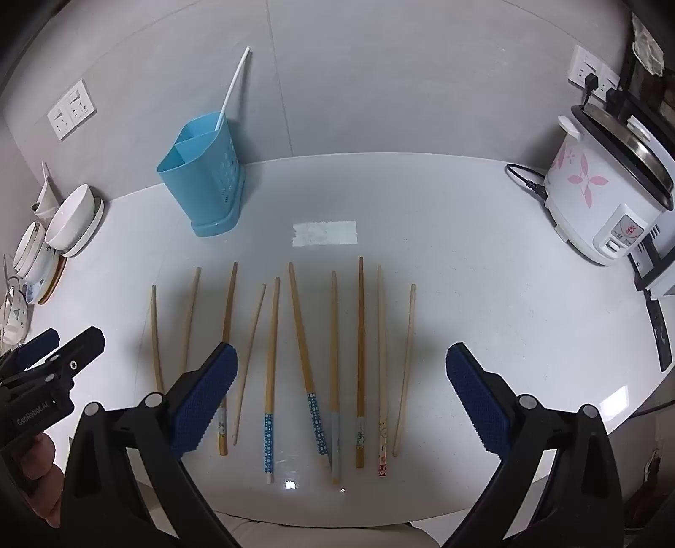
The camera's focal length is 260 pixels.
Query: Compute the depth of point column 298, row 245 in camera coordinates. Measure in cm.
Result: Approximately 33.9cm.
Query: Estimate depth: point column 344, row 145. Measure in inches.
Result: Approximately 16.7in.
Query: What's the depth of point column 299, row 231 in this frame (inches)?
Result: Approximately 13.8in.
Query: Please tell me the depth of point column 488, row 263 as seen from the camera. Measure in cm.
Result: Approximately 31.4cm.
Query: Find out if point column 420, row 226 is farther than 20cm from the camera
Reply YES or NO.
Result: YES.
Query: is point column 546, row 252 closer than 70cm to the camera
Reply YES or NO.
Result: YES.
